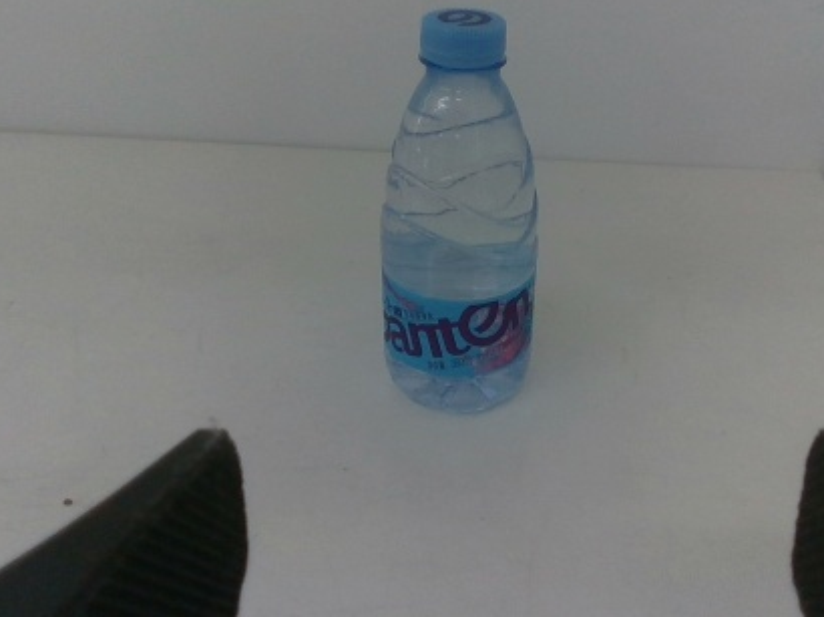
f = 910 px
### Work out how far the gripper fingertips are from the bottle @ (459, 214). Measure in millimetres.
Distance is 229 mm.

